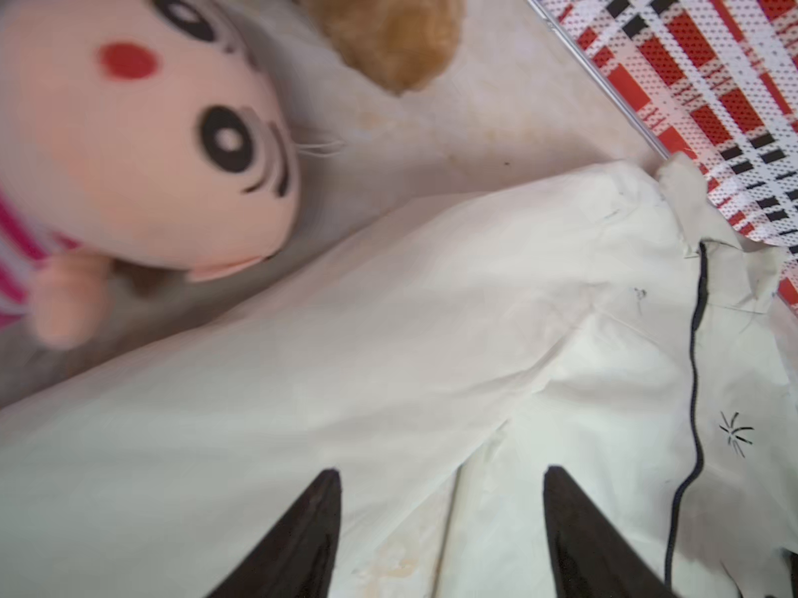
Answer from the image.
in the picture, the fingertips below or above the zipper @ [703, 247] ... Below.
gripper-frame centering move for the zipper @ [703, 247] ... Right 0.314m, down 0.045m.
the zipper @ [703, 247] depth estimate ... 0.401m.
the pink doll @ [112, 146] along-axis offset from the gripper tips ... 0.059m.
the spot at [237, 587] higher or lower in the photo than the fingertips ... Lower.
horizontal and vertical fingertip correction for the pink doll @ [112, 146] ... Left 0.110m, up 0.079m.
